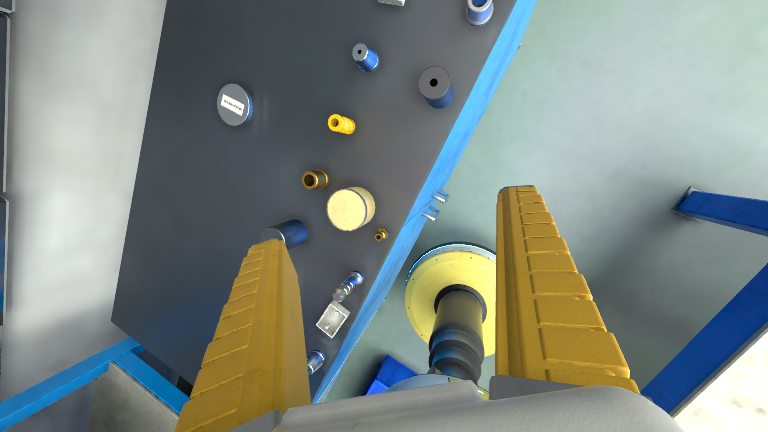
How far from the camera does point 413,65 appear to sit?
0.428 meters

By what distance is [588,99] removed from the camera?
1.093 metres

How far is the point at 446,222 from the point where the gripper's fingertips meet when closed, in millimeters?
1204

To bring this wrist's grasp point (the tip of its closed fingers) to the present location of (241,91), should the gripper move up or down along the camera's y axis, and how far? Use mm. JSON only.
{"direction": "up", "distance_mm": 233}

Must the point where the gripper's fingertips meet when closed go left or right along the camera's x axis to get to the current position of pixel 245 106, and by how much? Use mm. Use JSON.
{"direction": "left", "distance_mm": 253}

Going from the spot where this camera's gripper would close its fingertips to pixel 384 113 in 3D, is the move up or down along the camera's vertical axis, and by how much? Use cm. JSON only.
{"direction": "up", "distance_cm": 17.3}

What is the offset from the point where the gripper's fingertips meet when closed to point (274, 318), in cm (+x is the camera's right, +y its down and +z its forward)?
(-4.1, 2.4, -7.2)

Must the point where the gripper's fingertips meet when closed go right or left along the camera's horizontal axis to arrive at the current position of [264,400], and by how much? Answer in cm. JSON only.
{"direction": "left", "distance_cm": 3.2}

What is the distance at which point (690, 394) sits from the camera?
698 mm

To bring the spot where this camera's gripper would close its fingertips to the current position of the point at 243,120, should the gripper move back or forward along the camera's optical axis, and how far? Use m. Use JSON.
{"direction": "forward", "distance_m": 0.354}

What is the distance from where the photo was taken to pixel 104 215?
2.663ft

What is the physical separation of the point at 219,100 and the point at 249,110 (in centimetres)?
6.7

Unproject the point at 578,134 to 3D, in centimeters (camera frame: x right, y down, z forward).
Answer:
(76.1, -31.9, 112.3)

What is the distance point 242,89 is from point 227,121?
67mm

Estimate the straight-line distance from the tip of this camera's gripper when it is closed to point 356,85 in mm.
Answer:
367

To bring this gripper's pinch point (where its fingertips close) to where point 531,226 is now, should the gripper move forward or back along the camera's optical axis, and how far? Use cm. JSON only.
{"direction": "back", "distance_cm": 6.0}

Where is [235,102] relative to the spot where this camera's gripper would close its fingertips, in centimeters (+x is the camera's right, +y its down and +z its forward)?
(-27.3, -21.6, 35.2)

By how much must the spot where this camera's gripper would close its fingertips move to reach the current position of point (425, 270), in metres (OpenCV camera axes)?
(0.158, 0.203, 0.957)

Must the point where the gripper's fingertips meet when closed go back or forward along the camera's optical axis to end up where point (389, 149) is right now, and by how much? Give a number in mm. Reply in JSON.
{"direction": "forward", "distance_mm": 294}

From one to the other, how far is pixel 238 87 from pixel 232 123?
0.064 metres
